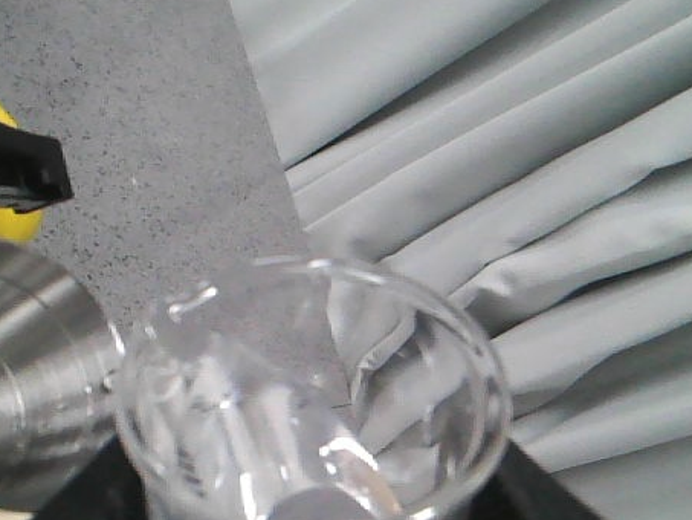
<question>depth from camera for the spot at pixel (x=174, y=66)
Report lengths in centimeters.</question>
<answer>53.5</answer>
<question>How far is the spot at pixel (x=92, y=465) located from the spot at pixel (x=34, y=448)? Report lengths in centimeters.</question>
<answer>4.5</answer>
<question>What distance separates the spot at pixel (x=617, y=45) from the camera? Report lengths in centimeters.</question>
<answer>49.7</answer>
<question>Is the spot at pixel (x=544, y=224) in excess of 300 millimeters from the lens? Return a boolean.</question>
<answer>true</answer>
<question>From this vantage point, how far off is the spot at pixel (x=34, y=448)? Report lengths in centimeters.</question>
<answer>13.1</answer>
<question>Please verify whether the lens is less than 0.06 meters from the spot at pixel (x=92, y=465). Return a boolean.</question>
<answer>false</answer>
